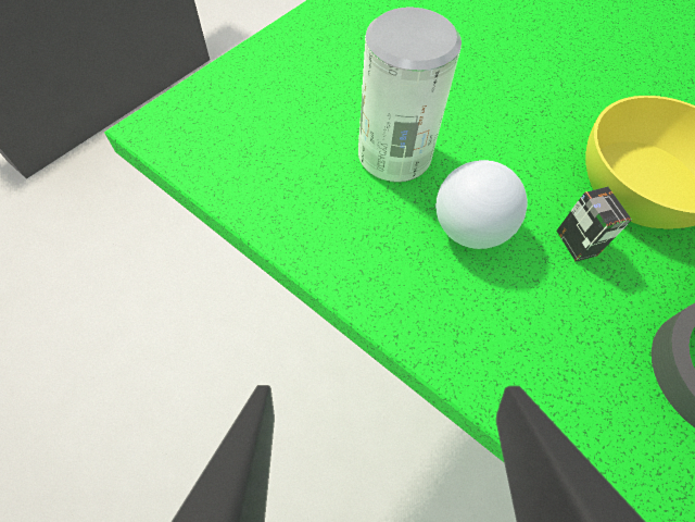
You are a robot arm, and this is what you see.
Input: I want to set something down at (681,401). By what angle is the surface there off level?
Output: 90 degrees
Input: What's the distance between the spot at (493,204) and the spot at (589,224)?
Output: 8 centimetres
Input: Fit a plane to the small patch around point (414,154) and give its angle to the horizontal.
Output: 90 degrees
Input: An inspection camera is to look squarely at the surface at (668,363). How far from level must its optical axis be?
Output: 0 degrees
